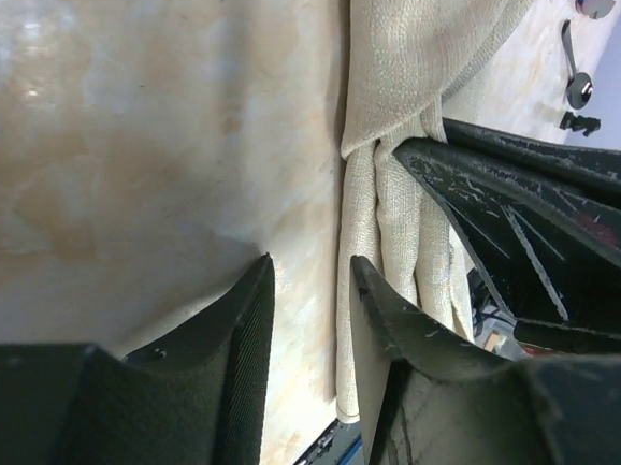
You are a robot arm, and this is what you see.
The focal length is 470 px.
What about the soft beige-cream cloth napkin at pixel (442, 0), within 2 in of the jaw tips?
no
